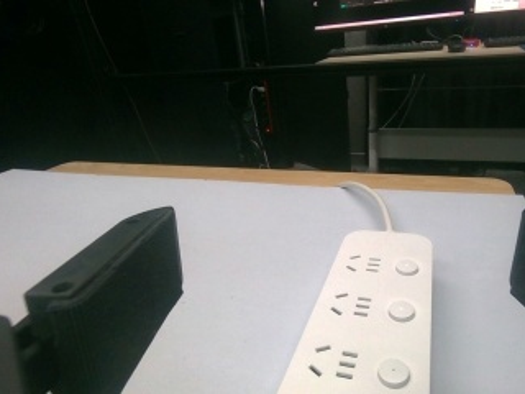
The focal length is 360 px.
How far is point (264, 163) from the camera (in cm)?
223.4
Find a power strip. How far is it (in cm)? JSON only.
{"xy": [361, 355], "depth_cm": 17.7}
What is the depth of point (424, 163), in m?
2.158
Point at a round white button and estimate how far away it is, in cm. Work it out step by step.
Location: (392, 370)
Edge pixels: (378, 374), (409, 374)
Size in the image = 409 - 378 = 31 px
True size ≈ 1.4 cm
Distance = focal length × true size / size in the image = 360 × 1.4 / 31 = 16.3 cm
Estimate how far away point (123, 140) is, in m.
1.430
